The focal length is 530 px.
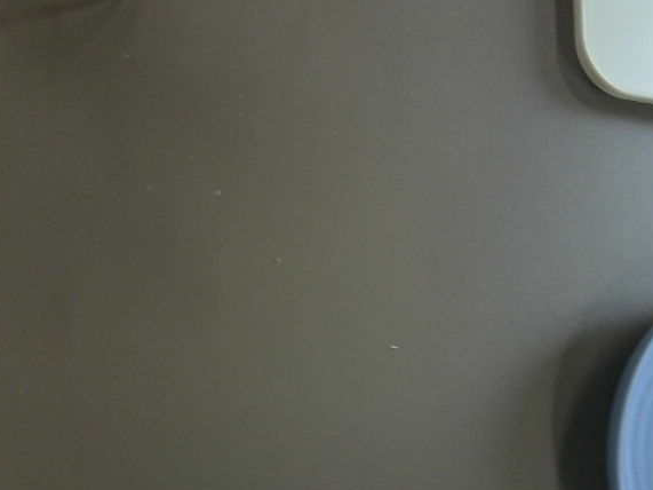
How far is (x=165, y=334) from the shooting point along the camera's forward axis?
0.258m

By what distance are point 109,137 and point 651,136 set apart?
0.326 m

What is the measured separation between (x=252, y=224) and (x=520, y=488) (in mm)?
207

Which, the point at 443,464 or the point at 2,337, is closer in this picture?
the point at 2,337

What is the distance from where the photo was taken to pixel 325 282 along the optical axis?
280 mm

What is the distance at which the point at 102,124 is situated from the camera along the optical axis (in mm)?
262

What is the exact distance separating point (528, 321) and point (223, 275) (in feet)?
0.573

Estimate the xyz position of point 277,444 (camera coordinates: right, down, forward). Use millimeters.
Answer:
(-24, 100, 265)

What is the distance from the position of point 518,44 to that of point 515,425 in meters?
0.226

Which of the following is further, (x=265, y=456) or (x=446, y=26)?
(x=446, y=26)

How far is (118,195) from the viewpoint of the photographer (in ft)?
0.854

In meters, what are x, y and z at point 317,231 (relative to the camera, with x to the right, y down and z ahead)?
(-0.005, -0.007, 0.282)

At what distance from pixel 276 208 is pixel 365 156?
0.191 ft

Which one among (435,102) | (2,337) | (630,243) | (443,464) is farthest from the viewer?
(630,243)

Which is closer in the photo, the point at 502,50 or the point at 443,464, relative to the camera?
the point at 443,464

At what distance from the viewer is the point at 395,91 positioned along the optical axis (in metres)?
0.301

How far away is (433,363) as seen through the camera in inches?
11.36

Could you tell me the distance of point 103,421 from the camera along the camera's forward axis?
24.8 centimetres

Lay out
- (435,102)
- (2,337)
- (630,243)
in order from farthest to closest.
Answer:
1. (630,243)
2. (435,102)
3. (2,337)

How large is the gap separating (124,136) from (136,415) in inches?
5.26

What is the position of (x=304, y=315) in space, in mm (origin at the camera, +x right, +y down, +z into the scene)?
(-11, 36, 275)

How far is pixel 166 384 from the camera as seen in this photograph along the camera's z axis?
256mm

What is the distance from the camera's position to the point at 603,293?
31.8cm
